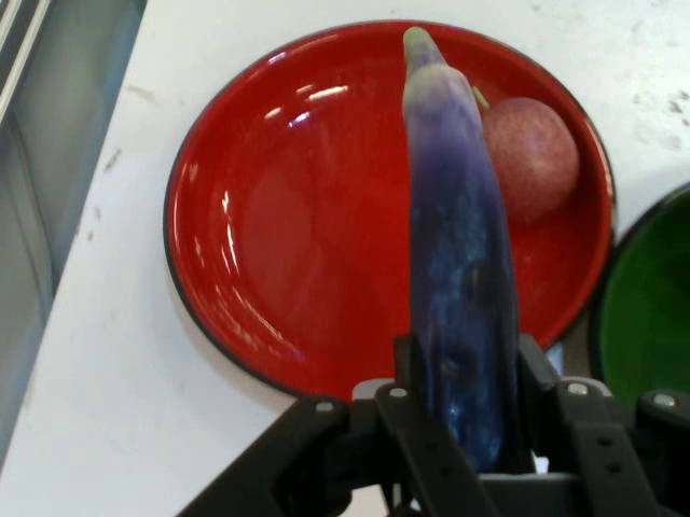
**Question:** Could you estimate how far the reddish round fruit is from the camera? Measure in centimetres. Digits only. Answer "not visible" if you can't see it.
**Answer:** 33.1

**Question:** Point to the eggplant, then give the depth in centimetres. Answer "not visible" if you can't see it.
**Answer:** (459, 269), 15.8 cm

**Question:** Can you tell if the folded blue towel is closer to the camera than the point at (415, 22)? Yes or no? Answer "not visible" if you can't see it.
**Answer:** not visible

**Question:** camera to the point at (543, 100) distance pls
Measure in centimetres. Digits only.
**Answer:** 37.7

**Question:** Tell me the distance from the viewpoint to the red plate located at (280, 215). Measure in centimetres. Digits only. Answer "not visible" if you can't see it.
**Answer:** 39.2

